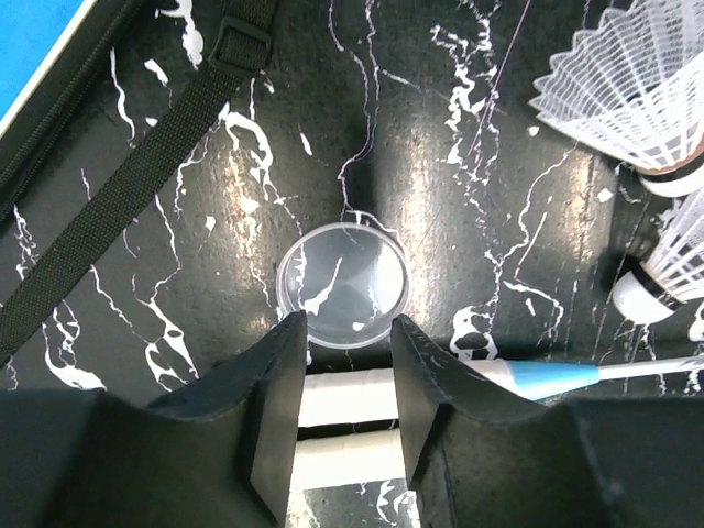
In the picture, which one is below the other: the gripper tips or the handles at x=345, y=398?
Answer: the handles at x=345, y=398
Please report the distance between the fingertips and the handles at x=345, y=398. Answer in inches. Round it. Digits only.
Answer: 3
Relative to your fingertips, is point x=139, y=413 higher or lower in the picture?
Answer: lower
